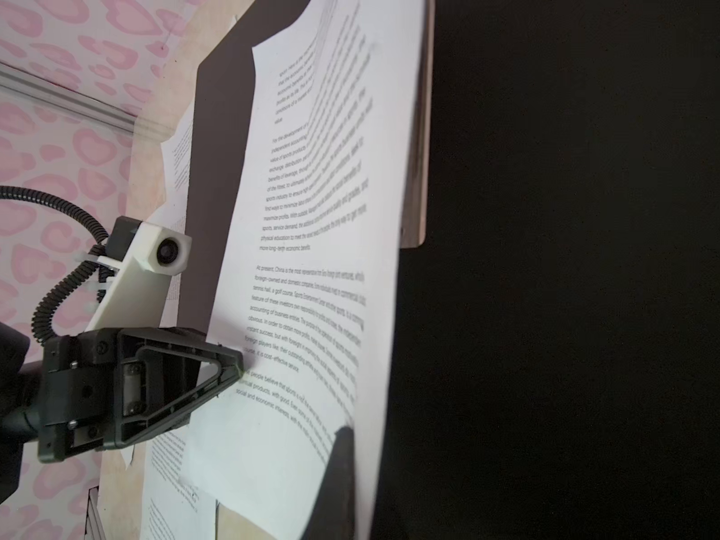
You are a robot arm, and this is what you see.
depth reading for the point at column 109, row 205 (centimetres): 65
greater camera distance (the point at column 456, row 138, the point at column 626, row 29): point at column 456, row 138
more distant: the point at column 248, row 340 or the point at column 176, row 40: point at column 176, row 40
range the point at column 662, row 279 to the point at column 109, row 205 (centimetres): 85
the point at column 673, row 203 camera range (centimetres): 7
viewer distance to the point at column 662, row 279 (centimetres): 7
